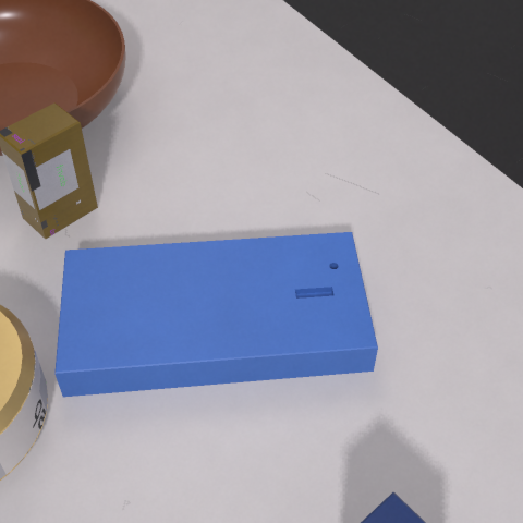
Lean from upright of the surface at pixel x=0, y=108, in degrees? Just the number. 90
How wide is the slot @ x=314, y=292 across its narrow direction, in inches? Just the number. 0.2
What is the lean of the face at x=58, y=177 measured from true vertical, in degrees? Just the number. 0
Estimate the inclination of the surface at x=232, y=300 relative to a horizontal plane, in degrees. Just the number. 0
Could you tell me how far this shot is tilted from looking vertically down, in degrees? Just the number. 41
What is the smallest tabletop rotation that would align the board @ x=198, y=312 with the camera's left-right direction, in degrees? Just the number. 5
